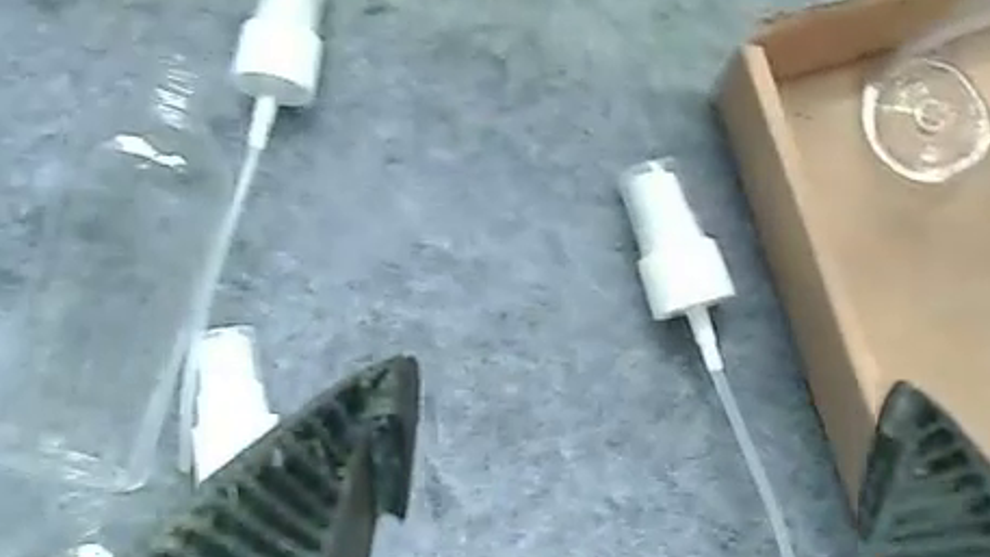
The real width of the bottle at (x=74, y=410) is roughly 4 centimetres.
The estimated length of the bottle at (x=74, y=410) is 12 centimetres.
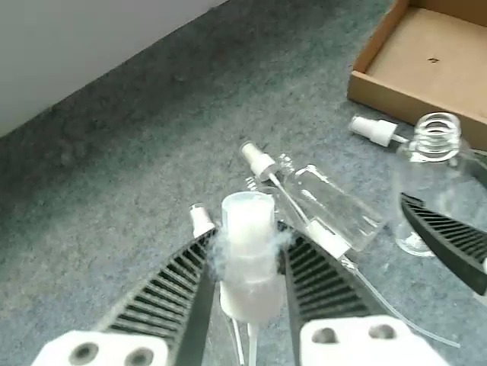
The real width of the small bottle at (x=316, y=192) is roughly 4 centimetres.
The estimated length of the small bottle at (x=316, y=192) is 12 centimetres.
